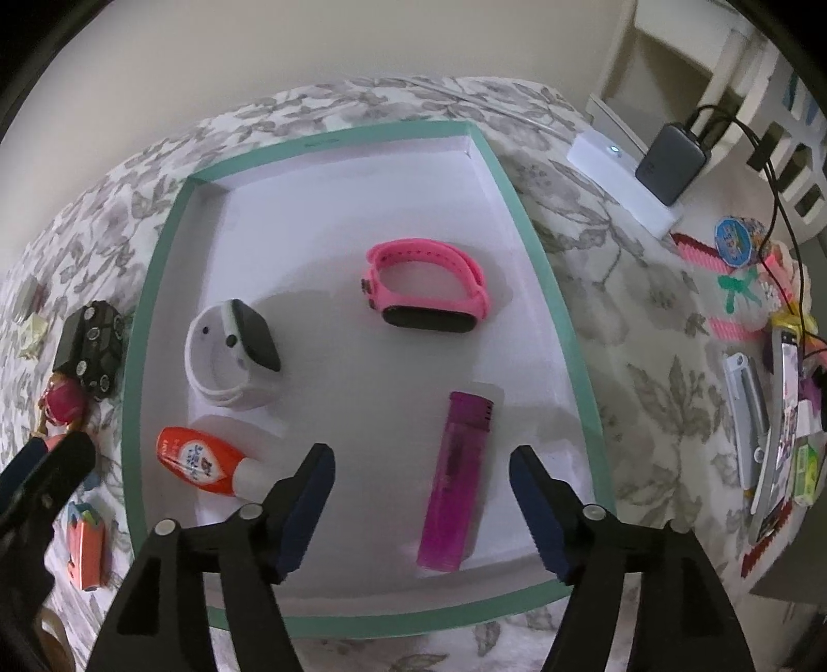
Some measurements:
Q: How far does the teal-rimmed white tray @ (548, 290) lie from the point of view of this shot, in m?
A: 0.146 metres.
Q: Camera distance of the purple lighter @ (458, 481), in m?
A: 0.127 metres.
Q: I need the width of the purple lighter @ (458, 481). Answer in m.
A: 0.019 metres.
